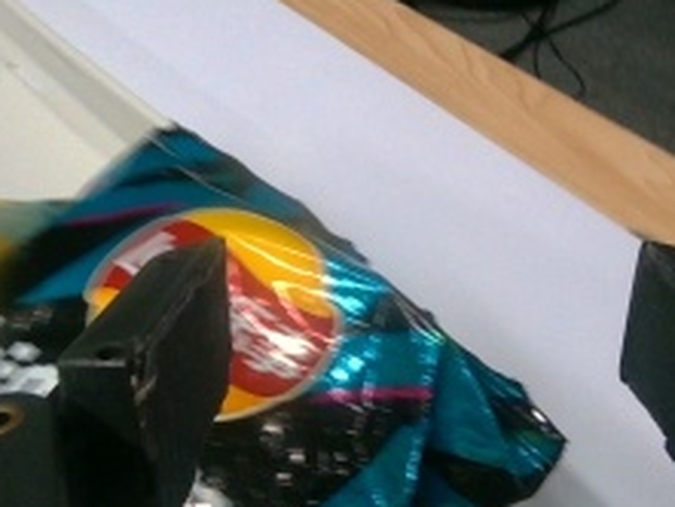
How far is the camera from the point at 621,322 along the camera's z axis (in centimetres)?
26.5

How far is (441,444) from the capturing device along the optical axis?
144mm

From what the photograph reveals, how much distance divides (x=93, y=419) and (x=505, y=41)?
5.070 feet

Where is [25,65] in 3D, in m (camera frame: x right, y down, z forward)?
(-0.173, -0.104, 0.374)

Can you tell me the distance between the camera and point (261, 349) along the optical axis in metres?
0.155

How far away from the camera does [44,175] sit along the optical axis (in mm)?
322

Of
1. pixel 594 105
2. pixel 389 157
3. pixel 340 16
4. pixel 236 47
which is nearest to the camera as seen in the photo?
pixel 389 157

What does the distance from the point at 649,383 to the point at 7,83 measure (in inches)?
14.70

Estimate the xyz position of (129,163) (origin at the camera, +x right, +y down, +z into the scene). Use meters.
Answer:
(-0.067, -0.029, 0.218)

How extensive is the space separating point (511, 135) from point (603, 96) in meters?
1.113

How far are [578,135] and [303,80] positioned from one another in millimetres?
156

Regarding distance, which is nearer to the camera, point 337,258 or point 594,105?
point 337,258

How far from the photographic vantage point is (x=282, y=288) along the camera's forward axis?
15.9 cm

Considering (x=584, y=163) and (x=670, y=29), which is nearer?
(x=584, y=163)

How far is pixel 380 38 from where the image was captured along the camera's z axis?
0.429 metres

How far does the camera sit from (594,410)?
241 mm

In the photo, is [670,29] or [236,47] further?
[670,29]

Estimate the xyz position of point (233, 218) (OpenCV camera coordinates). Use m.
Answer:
(-0.027, -0.009, 0.173)

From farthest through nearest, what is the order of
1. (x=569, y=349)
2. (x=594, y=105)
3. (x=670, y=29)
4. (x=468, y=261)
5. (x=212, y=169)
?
(x=670, y=29)
(x=594, y=105)
(x=468, y=261)
(x=569, y=349)
(x=212, y=169)

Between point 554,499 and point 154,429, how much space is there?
188mm

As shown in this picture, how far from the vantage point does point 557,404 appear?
0.243 m

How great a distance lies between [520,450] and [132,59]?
33.0 centimetres

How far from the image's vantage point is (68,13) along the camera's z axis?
0.416m
